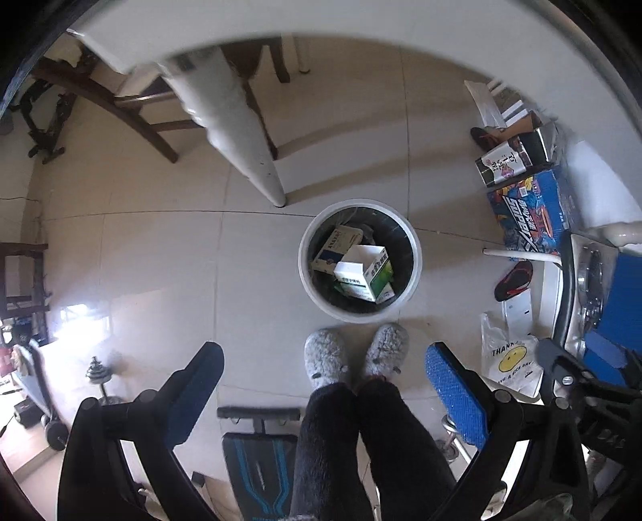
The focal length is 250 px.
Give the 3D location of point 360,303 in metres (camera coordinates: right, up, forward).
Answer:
(0.081, -0.070, 0.542)

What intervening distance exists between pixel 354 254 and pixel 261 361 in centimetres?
48.5

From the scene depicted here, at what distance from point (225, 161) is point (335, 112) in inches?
16.37

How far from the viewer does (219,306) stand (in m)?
0.73

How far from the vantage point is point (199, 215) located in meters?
0.72

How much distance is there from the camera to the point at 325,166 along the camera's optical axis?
73.1 centimetres

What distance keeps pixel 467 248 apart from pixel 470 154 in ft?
1.23

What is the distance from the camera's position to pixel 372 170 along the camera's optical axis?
735 millimetres

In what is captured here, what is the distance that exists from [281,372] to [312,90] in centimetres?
99.9

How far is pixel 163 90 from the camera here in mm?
311

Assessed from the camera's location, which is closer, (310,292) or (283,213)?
(310,292)

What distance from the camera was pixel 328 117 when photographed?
726 millimetres

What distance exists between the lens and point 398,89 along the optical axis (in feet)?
2.39

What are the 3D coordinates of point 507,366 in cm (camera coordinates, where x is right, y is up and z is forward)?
(67.8, -34.7, 67.0)

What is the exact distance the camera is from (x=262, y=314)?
2.417 ft

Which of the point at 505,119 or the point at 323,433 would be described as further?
the point at 505,119

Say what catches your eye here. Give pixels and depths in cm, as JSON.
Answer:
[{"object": "white table leg", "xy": [244, 132], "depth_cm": 27.1}, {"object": "white round trash bin", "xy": [415, 263], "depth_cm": 48.3}]
